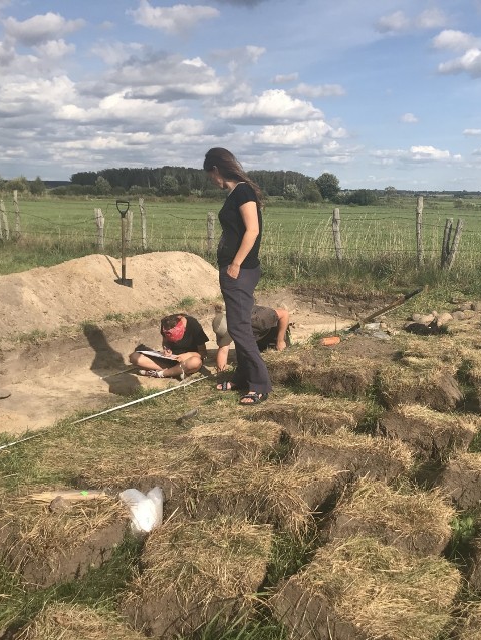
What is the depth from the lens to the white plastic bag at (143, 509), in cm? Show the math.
Opposite edges: (135, 488), (135, 533)
Real size across the view ≈ 24.4 cm
Size in the image = 533 - 488 = 45 px
Focal length ≈ 570 px
Depth = focal length * real size / size in the image = 570 * 24.4 / 45 = 309.1 cm
